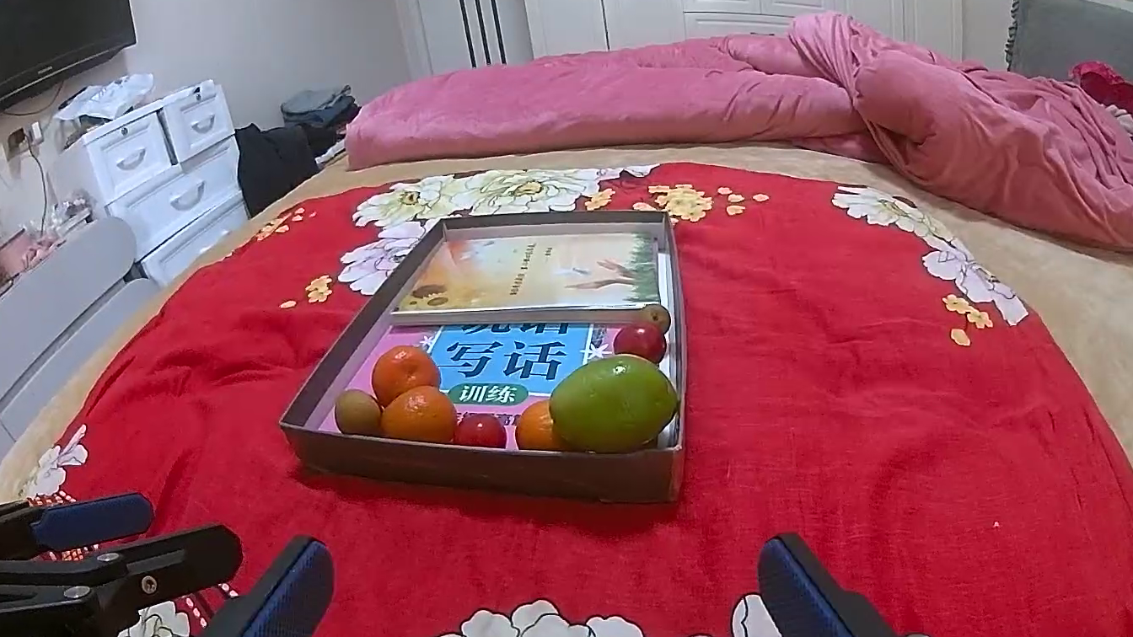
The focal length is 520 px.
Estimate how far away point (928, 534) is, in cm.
19.3
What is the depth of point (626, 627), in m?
0.198
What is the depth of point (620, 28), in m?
2.171
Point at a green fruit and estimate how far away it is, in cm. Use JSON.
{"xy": [613, 405], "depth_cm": 22.4}
